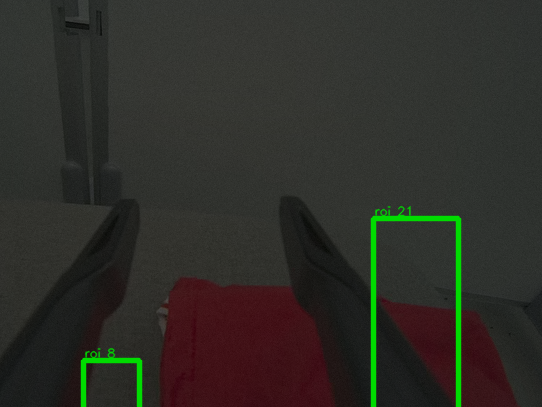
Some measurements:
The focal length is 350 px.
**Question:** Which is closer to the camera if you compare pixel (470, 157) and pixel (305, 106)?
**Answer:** pixel (305, 106)

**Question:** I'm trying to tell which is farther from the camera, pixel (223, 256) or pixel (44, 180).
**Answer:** pixel (44, 180)

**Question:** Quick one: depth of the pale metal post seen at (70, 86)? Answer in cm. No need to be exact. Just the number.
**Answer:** 52

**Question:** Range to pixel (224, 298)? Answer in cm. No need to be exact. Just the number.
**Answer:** 22

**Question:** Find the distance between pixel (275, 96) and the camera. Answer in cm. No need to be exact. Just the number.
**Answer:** 61

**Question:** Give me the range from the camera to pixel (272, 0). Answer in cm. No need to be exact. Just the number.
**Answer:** 52

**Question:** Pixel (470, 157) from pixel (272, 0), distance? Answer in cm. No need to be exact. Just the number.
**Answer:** 49

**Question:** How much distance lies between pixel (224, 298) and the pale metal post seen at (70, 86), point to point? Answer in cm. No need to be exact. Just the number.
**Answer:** 49

